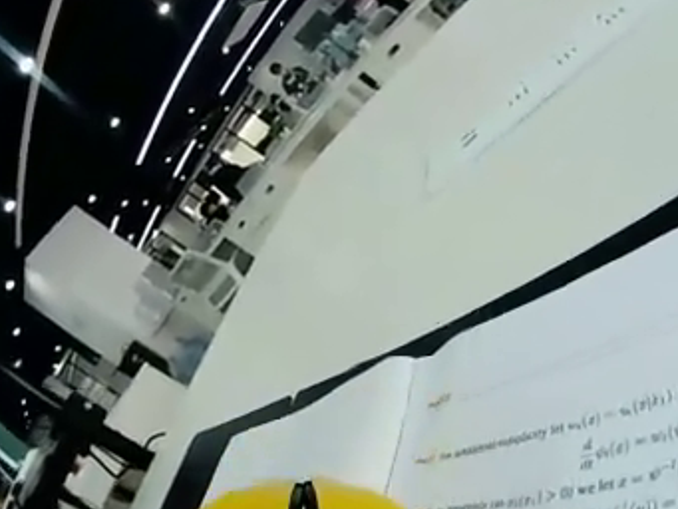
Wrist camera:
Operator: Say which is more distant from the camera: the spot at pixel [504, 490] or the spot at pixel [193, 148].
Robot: The spot at pixel [193, 148]
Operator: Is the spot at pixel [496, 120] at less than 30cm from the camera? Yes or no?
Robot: Yes
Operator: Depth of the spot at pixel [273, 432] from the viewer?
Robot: Around 21cm
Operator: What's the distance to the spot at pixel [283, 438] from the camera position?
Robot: Around 20cm
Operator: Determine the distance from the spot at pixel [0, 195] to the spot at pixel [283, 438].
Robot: Around 428cm
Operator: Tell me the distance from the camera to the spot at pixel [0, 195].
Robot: Around 303cm
